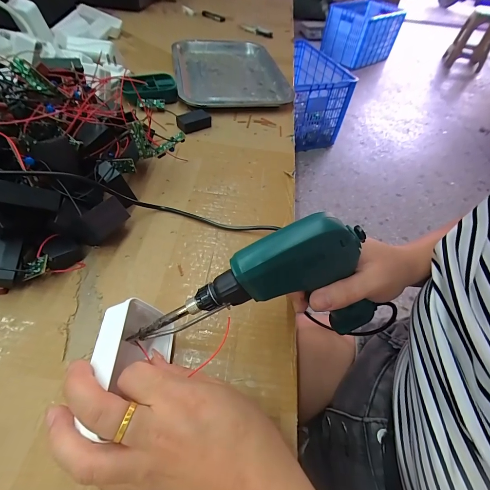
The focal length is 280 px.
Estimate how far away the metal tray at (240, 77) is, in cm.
57.1
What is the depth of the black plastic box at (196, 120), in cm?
44.7
